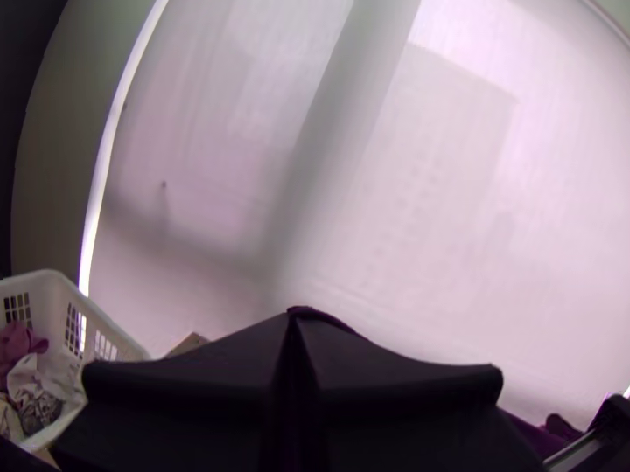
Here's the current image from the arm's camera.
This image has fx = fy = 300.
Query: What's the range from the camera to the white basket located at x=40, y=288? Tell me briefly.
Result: Close to 19.5 inches.
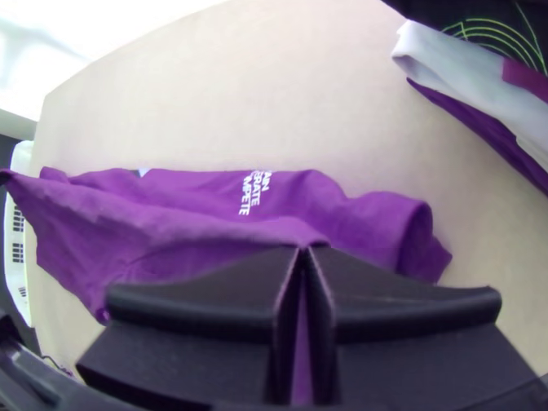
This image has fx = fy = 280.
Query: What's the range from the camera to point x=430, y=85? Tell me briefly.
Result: Close to 5.2 inches.
